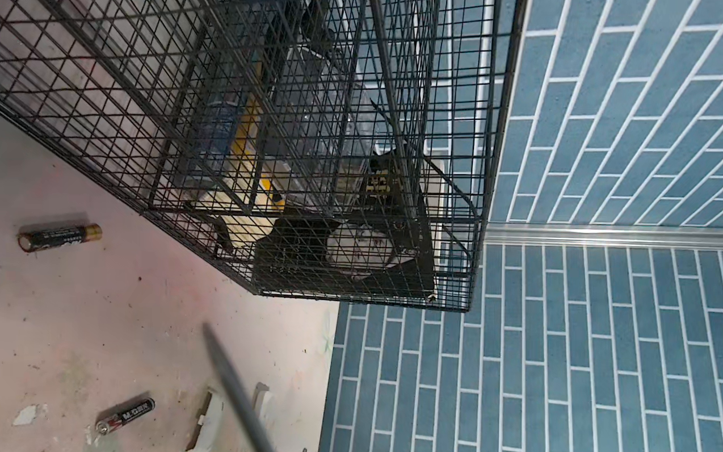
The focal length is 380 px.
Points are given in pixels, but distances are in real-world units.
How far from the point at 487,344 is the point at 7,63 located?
2.398 ft

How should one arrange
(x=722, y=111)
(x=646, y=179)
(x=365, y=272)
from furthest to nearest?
(x=646, y=179) → (x=722, y=111) → (x=365, y=272)

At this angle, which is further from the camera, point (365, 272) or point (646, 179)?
point (646, 179)

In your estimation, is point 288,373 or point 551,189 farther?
point 551,189

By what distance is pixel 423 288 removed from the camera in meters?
0.39

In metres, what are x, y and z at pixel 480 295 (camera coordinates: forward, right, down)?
(0.775, 0.251, 0.141)

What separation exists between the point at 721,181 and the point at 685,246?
0.537 feet

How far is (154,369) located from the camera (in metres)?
0.30

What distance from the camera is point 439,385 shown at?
0.71 meters

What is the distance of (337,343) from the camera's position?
2.646ft

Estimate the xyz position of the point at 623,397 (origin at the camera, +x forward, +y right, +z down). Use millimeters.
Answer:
(632, 480, 291)

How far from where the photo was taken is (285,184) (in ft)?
1.09

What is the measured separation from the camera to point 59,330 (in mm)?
236

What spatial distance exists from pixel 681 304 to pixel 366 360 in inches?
24.42

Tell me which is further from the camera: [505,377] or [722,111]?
[505,377]

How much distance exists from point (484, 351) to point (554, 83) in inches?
17.94

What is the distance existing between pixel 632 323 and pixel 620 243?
0.506ft

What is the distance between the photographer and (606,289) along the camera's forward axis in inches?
28.45

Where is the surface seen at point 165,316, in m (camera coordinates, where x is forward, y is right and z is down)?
(0.318, -0.162, 0.071)

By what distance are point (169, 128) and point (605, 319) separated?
2.570 feet

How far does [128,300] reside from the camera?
286 millimetres

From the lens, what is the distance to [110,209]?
0.28 m

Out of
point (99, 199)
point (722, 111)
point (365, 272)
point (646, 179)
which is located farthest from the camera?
point (646, 179)
